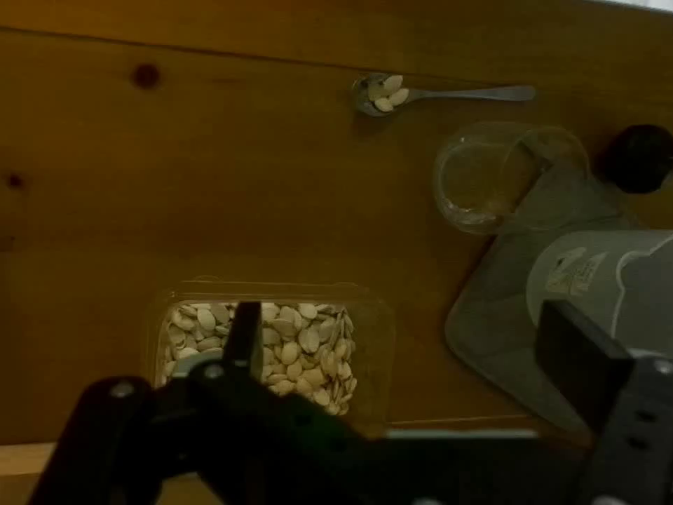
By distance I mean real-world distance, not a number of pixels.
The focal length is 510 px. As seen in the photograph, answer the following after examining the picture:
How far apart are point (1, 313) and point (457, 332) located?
0.376 metres

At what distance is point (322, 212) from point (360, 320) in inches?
4.00

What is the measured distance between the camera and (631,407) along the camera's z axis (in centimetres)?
9.9

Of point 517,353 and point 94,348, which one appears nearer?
point 94,348

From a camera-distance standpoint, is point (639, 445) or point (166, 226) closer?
point (639, 445)

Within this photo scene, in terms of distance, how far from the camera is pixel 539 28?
45.7 cm

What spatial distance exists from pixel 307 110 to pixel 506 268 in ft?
0.752

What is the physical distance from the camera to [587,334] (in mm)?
139

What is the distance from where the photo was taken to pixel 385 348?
0.463 metres

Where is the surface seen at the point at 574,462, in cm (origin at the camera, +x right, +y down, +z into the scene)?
(4.1, 3.7, 9.2)

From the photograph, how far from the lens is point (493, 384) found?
49.8 cm

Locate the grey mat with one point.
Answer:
[498,330]

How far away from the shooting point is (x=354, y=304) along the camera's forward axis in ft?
1.465

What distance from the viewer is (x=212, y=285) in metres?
0.409

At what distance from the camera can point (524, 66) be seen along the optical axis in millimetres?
458

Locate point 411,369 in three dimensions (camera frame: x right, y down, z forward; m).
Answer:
(0.068, 0.107, 0.473)

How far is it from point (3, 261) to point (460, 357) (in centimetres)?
38.8

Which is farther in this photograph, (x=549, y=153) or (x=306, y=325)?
(x=549, y=153)
